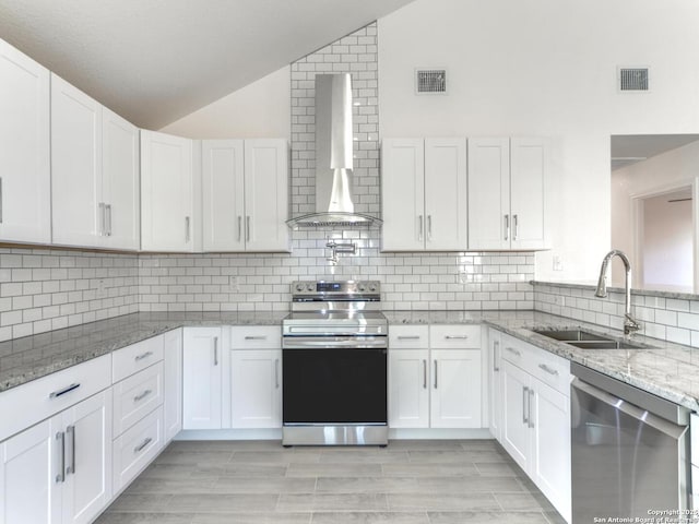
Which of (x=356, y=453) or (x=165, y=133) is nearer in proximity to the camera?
(x=356, y=453)

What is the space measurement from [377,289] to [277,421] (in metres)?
1.31

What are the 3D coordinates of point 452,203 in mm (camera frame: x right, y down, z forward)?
(824, -466, 3049)

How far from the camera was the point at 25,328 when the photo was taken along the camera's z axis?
7.10ft

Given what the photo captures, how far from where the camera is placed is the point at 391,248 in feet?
10.1

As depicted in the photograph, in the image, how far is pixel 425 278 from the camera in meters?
3.38

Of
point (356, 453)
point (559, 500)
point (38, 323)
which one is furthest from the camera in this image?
point (356, 453)

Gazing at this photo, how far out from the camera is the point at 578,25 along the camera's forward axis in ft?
11.0

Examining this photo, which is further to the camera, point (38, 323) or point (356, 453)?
point (356, 453)

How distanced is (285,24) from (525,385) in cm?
298

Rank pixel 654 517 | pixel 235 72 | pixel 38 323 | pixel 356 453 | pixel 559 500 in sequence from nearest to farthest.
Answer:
pixel 654 517, pixel 559 500, pixel 38 323, pixel 356 453, pixel 235 72

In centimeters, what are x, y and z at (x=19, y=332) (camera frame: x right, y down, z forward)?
(-184, 39, 212)

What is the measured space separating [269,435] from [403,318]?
4.39 ft

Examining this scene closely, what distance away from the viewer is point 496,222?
304cm

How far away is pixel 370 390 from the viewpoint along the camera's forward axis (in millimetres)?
2695

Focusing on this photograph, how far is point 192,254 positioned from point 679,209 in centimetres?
654

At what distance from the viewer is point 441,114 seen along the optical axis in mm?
3406

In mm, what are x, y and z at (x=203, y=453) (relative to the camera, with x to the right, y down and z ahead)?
(-1023, 1345, 2682)

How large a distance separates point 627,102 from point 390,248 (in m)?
2.49

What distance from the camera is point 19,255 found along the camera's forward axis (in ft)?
7.03

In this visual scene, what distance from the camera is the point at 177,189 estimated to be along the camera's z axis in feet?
9.82

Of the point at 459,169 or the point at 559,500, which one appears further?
the point at 459,169

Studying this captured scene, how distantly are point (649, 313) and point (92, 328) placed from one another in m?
3.28
